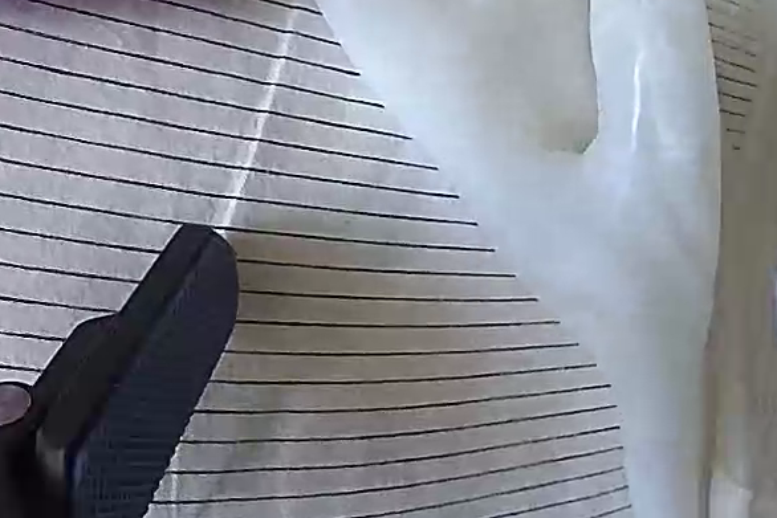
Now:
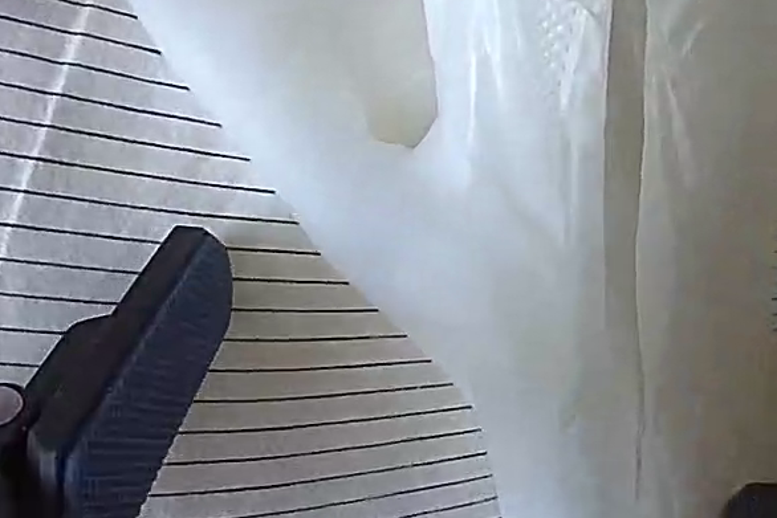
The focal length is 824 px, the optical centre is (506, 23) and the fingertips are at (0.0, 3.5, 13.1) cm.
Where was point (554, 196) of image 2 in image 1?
[698, 200]
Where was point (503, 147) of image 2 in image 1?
[657, 157]
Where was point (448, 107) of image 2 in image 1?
[610, 122]
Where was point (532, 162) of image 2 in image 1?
[681, 170]
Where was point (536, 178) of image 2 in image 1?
[683, 184]
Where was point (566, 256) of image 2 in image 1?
[704, 252]
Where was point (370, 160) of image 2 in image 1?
[541, 167]
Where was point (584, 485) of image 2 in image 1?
[694, 459]
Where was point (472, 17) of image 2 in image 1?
[633, 45]
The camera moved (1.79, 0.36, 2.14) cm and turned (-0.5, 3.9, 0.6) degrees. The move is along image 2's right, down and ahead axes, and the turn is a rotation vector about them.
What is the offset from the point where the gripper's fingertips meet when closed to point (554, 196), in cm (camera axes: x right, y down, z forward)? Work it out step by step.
In image 1: (698, 200)
Lens distortion: too large to triangulate
Depth ≈ 13.8 cm
Right of the camera = (x − centre x) × depth / focal length = (554 − 506) × 13.8 / 824 = 0.8 cm
Down from the camera = (y − centre y) × depth / focal length = (196 − 23) × 13.8 / 824 = 2.9 cm
From the fingertips = (right, down, depth) − fingertips = (0.8, 2.9, 13.8) − (0.0, 3.5, 13.1) = (0.8, -0.6, 0.7) cm
Is that point where the fingertips would close? maybe
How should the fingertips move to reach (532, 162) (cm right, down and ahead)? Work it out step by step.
In image 1: (681, 170)
Lens distortion: small
With the camera's turn undone = (681, 170) rotated by (0.5, -3.9, -0.6) degrees = (624, 159)
Shift in x = 624 − 532 = 92 px
Pixels from centre = 624 − 506 = 118 px
Depth = (focal length × move right − pixels from centre × move ahead) / shift = (824 × 1.79 − 118 × 2.14) / 92 = (1474.96 − 252.52) / 92 = 1222.44 / 92 = 13.3 cm
Right of the camera = (x − centre x) × depth / focal length = (532 − 506) × 13.3 / 824 = 0.4 cm
Down from the camera = (y − centre y) × depth / focal length = (162 − 23) × 13.3 / 824 = 2.2 cm
From the fingertips = (right, down, depth) − fingertips = (0.4, 2.2, 13.3) − (0.0, 3.5, 13.1) = (0.4, -1.3, 0.2) cm
Is that point where the fingertips would close? maybe
